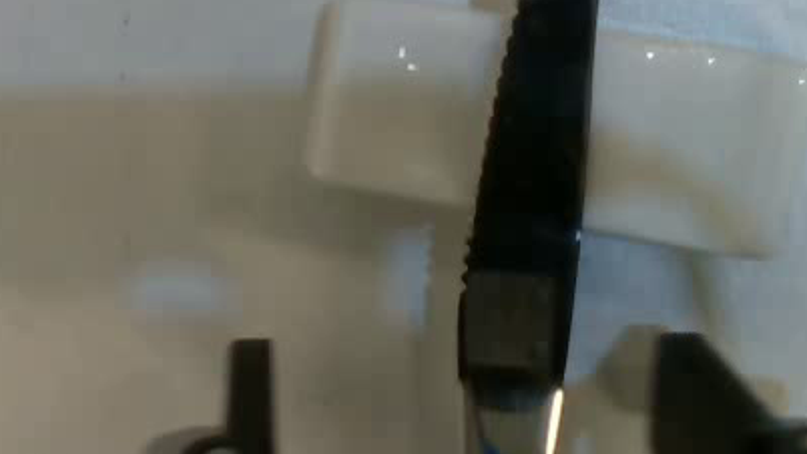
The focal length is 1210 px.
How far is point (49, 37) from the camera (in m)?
0.219
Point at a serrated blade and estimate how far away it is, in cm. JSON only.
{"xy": [526, 230], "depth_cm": 19.2}
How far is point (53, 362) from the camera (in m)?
0.225
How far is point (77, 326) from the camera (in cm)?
22.4
